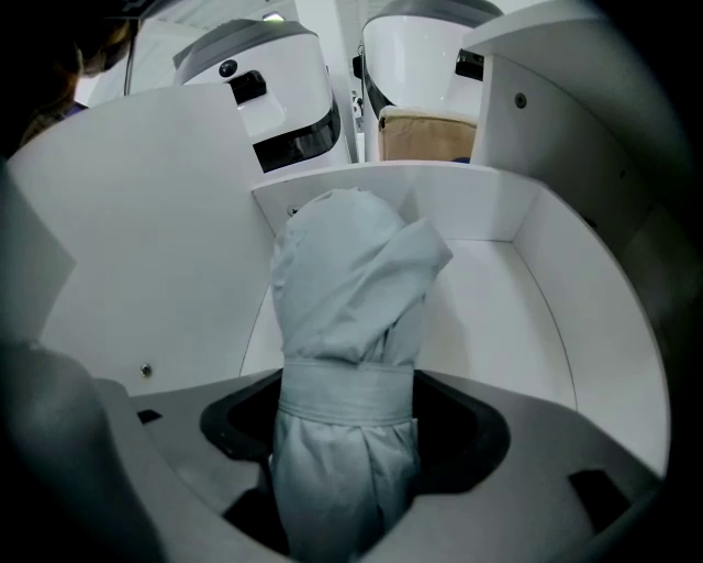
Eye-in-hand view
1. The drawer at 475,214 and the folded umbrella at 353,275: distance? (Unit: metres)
Around 0.14 m.
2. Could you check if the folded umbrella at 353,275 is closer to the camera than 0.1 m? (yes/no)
Yes.
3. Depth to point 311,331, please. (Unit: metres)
Around 0.08 m.
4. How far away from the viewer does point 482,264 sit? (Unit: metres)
Around 0.14 m.
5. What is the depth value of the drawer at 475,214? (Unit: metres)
Around 0.13 m.
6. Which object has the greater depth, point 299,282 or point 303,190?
Point 303,190.
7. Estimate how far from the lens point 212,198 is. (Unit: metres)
Around 0.09 m.
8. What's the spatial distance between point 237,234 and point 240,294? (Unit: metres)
Around 0.05 m.
